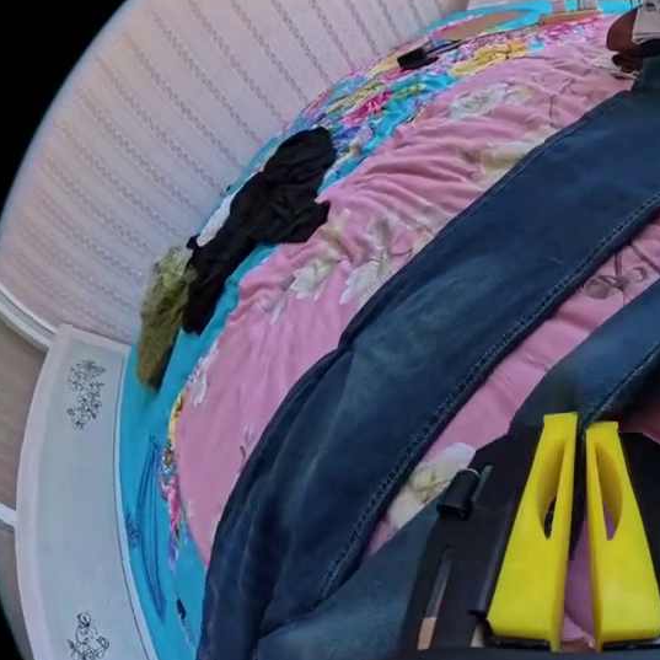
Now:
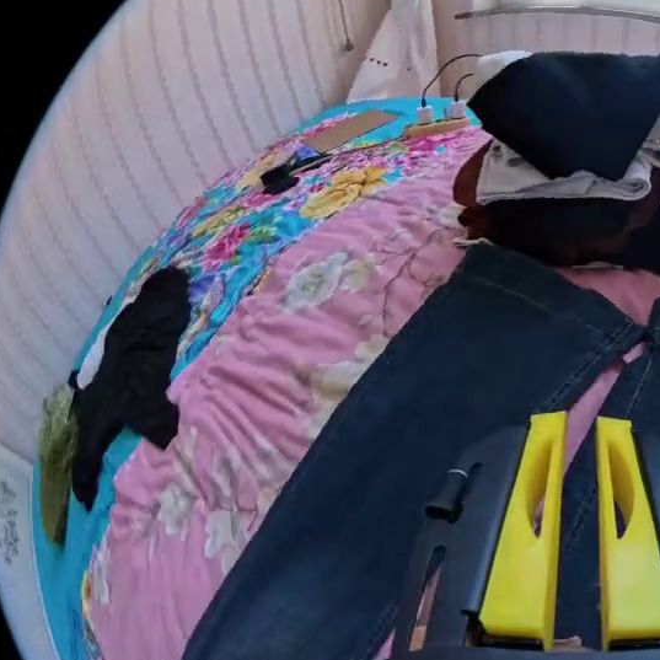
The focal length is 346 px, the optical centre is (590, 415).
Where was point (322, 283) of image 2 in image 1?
[486, 101]
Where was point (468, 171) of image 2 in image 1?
[622, 22]
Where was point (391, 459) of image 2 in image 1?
[571, 182]
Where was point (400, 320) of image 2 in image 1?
[565, 117]
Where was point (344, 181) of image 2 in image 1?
[488, 52]
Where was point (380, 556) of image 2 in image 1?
[553, 246]
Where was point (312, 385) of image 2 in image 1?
[480, 160]
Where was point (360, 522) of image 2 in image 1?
[536, 225]
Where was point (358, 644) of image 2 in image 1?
[513, 322]
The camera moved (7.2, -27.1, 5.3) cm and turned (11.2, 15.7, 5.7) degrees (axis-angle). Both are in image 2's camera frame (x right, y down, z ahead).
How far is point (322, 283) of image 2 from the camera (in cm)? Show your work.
Same point in image 1: (486, 101)
Lens distortion: too large to triangulate
Estimated depth ≈ 50.0 cm
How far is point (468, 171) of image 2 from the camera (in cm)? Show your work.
Same point in image 1: (622, 22)
Lens distortion: too large to triangulate
Estimated depth ≈ 53.6 cm
